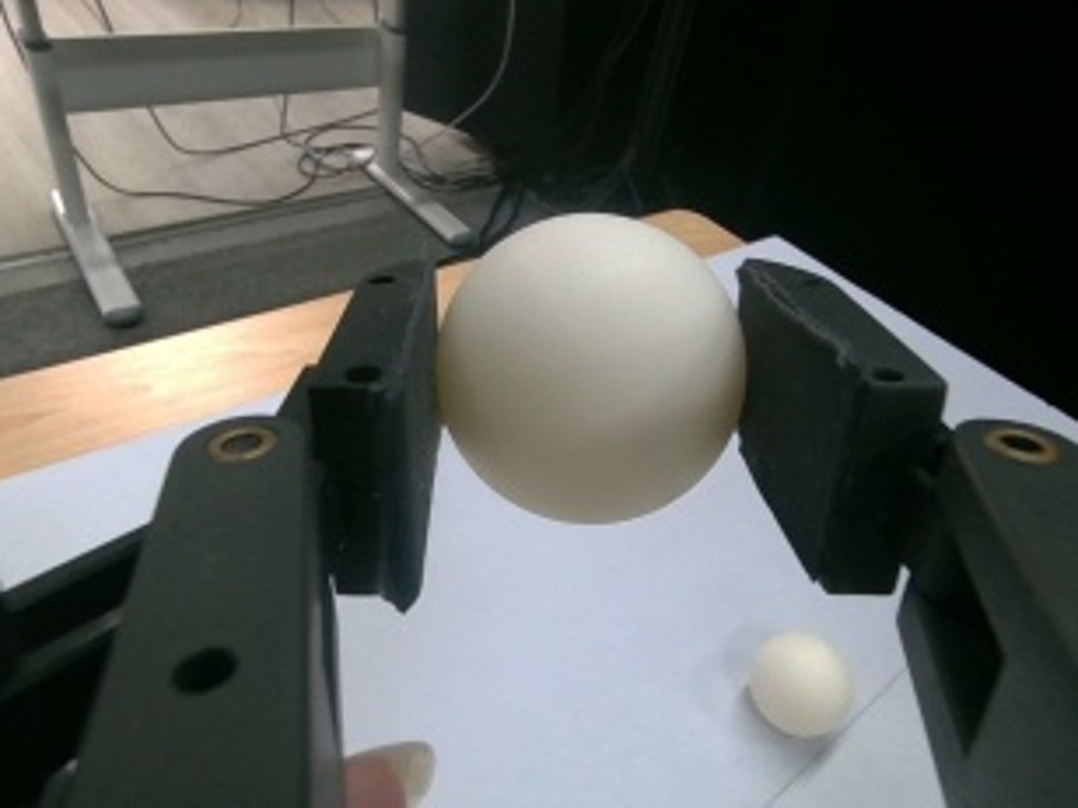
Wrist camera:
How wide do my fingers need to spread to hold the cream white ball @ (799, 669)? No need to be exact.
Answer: About 4 cm.
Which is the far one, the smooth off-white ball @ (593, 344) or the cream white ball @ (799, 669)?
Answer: The cream white ball.
